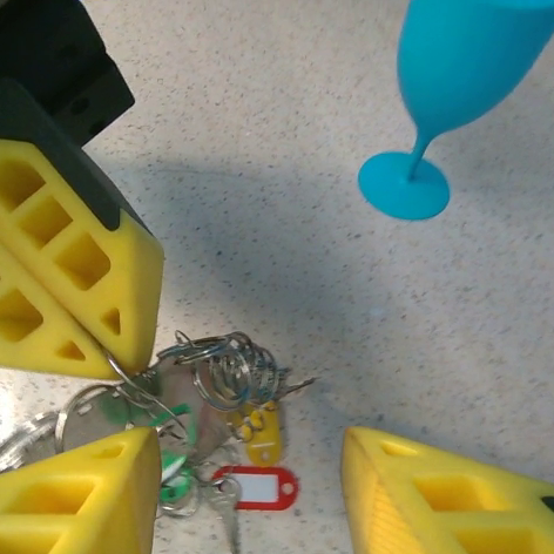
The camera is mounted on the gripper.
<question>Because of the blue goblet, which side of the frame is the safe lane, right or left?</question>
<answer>left</answer>
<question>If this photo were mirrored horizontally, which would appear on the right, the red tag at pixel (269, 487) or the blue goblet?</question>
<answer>the red tag</answer>
